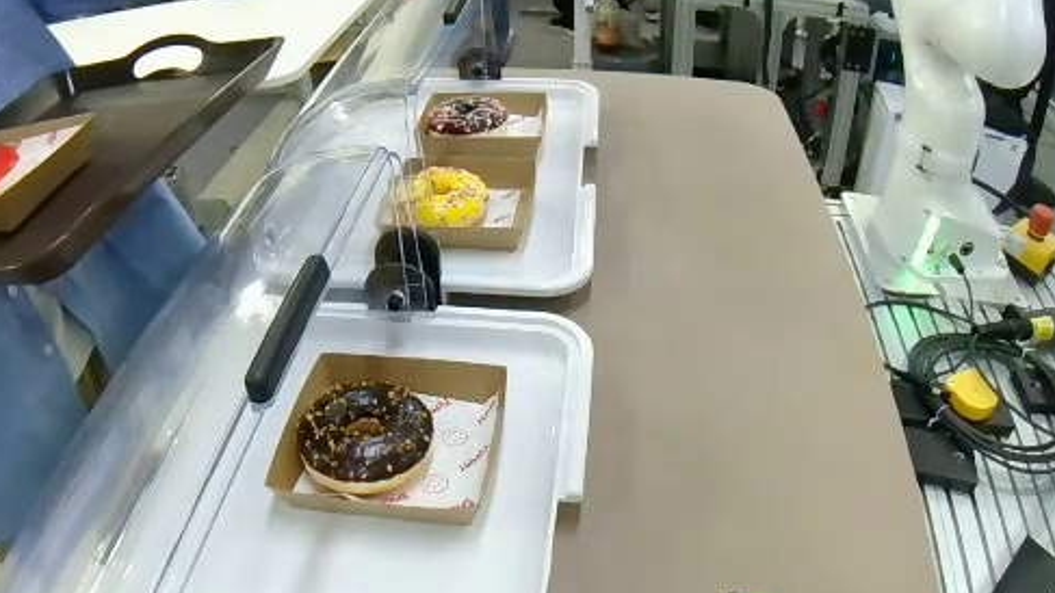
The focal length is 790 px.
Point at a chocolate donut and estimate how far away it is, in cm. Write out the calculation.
Location: (367, 429)
Endpoints: (297, 438), (432, 438)
Apparent size = 432 − 297 = 135 px
True size ≈ 9.5 cm
Distance from the camera = focal length × true size ÷ apparent size = 790 × 9.5 ÷ 135 = 55.6 cm
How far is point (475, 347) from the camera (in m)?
0.633
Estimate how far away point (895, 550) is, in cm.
49.6
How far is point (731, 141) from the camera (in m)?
0.940
